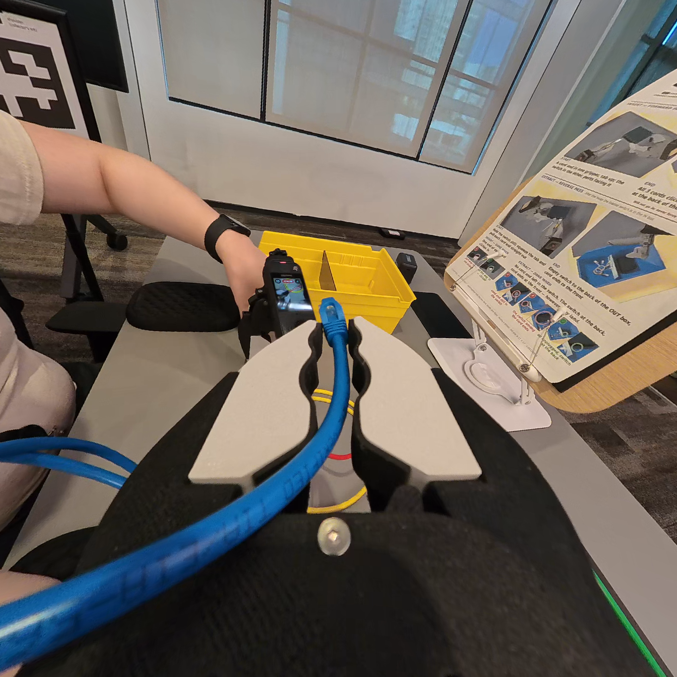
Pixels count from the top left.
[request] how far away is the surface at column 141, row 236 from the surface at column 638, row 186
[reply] around 2.53 m
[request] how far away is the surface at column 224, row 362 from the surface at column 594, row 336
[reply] around 0.50 m
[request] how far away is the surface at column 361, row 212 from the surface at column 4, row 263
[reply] around 2.77 m
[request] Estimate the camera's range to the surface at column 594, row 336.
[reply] around 0.34 m
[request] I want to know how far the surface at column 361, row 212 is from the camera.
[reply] around 3.12 m
